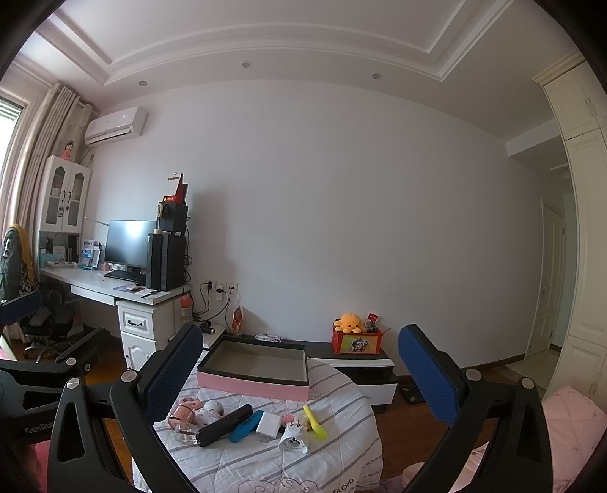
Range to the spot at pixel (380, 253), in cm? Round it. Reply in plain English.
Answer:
The range from the camera to the spot at pixel (380, 253) is 168 cm.
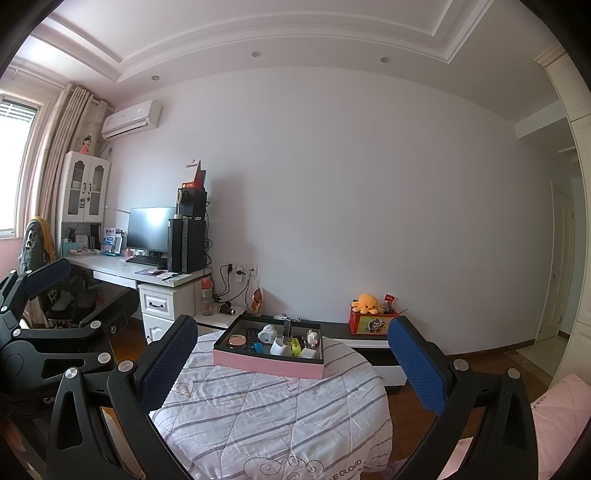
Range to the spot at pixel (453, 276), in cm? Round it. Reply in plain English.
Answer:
The range from the camera to the spot at pixel (453, 276) is 154 cm.
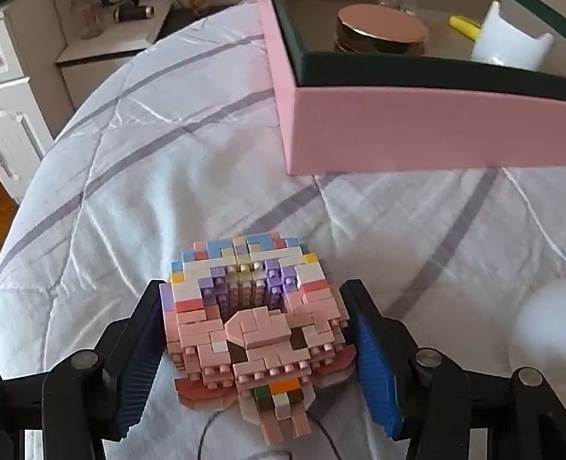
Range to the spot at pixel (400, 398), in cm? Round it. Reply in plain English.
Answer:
The range from the camera to the spot at pixel (400, 398) is 7 cm.
